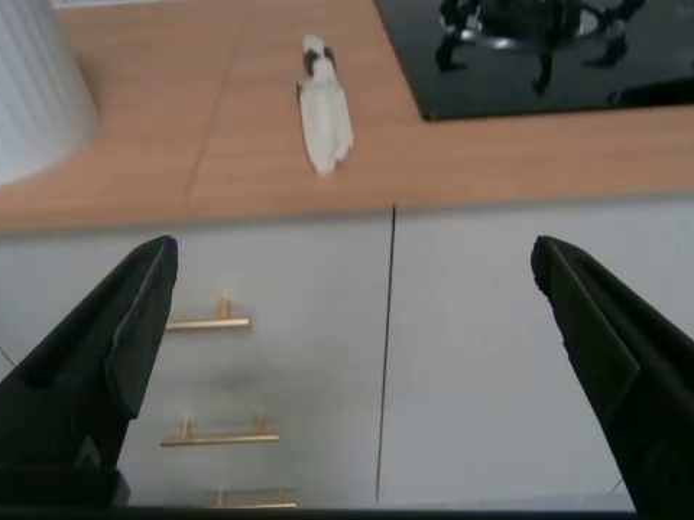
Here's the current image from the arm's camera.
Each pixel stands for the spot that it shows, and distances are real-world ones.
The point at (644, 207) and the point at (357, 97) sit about 26 centimeters from each other.
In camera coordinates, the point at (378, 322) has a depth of 49 centimeters.
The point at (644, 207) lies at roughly 39 centimeters from the camera.
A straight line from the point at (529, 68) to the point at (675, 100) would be 13 centimeters long.
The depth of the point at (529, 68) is 49 centimeters.
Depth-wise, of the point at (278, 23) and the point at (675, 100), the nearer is the point at (675, 100).
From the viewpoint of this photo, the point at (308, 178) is 36 centimeters away.
